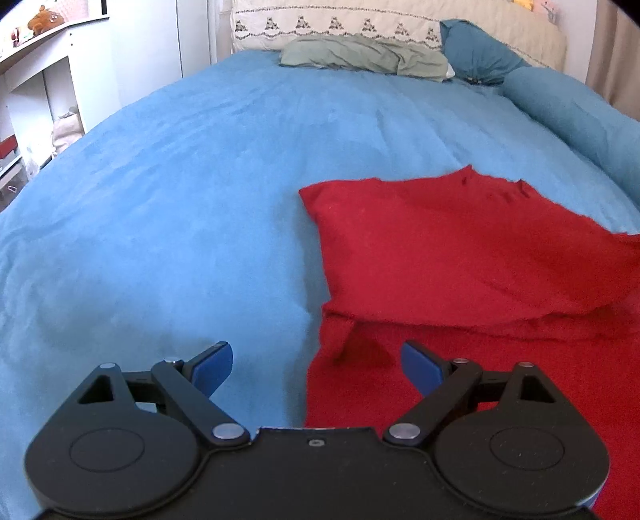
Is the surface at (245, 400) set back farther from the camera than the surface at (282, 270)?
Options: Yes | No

No

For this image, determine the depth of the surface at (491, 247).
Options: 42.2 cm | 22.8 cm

22.8 cm

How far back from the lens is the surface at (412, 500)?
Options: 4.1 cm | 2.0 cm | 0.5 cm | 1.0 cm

4.1 cm

